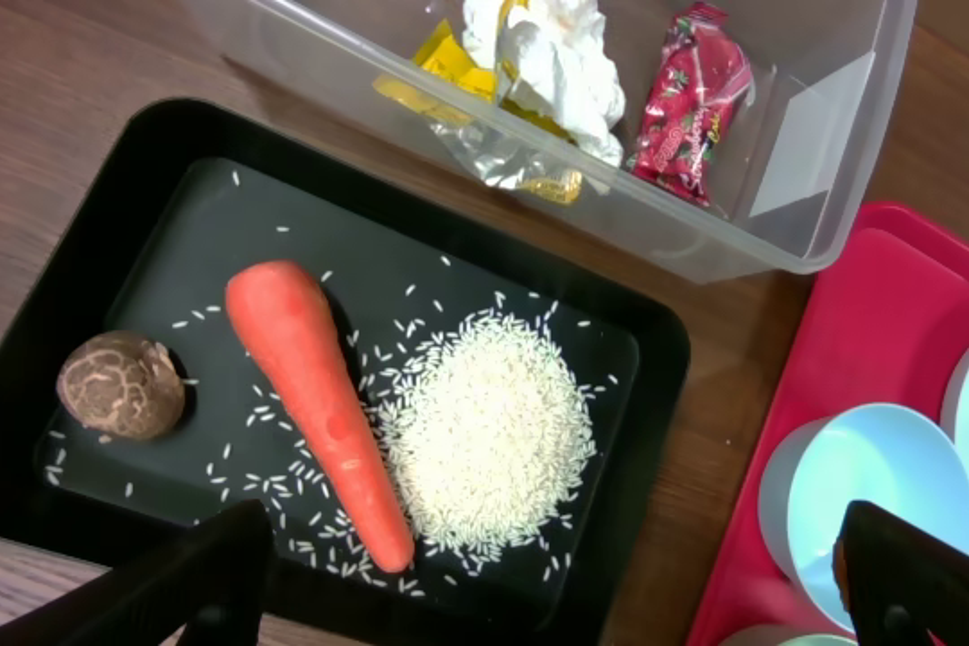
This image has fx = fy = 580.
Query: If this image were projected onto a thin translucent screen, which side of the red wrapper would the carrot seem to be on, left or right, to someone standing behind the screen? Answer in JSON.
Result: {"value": "right"}
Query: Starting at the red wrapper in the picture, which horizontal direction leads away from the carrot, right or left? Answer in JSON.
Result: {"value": "right"}
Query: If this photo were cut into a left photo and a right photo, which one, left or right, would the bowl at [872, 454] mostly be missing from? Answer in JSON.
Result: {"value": "left"}
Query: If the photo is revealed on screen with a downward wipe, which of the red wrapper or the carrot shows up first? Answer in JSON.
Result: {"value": "the red wrapper"}
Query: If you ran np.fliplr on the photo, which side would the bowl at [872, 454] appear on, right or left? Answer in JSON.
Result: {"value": "left"}
